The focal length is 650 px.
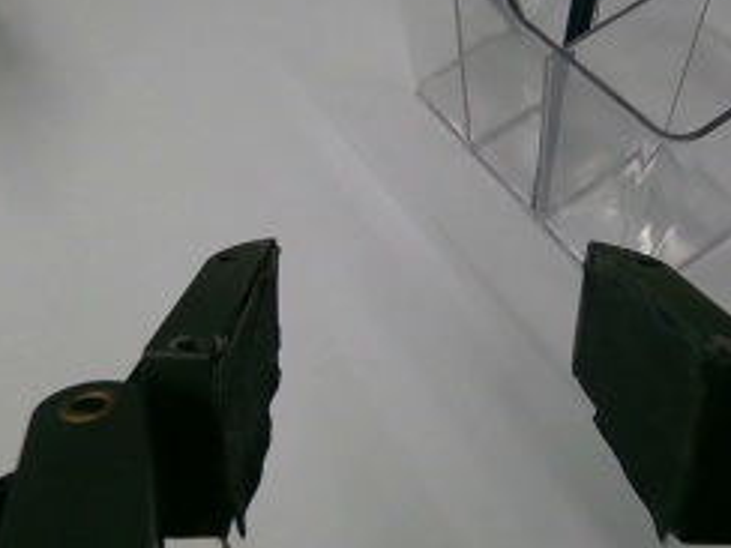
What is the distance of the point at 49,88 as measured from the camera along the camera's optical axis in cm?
31.4

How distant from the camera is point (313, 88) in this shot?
28.1 centimetres

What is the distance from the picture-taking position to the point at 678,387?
0.075 m

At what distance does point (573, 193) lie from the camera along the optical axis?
19.2 centimetres

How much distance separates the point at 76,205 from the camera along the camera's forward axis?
0.276 m

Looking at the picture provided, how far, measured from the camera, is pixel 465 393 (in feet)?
0.687

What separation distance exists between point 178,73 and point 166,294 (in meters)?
0.117

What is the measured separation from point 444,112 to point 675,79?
0.271 feet

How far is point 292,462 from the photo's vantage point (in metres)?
0.210

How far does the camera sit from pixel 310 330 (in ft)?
0.753

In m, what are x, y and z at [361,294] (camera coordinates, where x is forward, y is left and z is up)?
(0.231, 0.002, -0.007)

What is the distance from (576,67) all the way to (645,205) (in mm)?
40

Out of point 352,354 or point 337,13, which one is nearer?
point 352,354

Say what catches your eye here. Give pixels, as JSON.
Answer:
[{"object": "clear organizer", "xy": [690, 46]}]

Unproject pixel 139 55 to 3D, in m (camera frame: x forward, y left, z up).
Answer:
(0.312, 0.111, 0.107)

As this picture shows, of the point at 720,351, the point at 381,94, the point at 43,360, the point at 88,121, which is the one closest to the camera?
the point at 720,351

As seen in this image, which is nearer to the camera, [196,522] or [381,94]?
[196,522]

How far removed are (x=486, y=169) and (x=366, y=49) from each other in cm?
8.5
